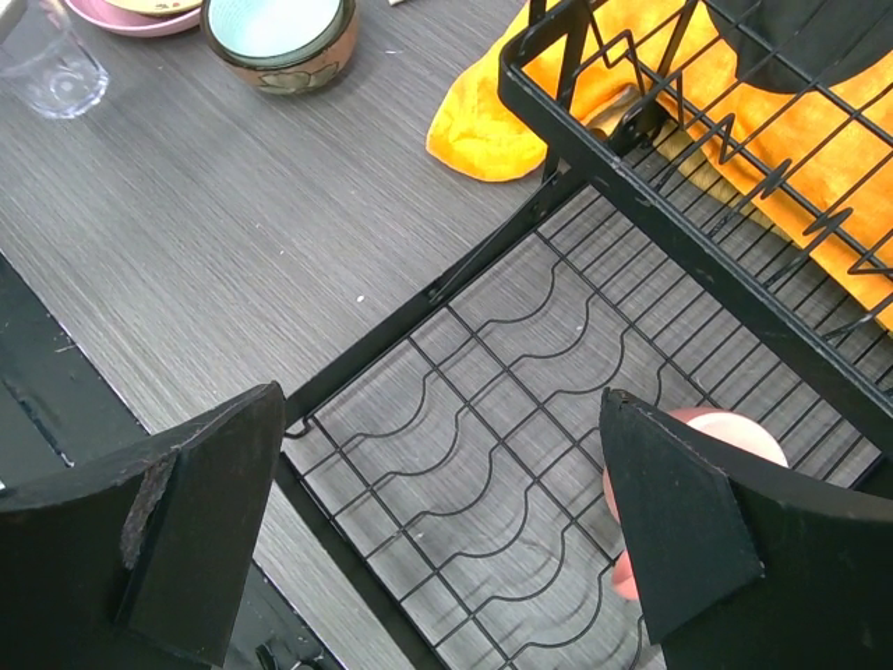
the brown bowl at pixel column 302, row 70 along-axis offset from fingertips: 35.7 cm
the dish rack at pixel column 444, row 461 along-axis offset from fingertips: 9.7 cm
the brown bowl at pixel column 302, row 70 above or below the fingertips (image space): above
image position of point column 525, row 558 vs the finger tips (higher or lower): lower
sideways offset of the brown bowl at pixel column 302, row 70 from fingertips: left by 11.6 cm
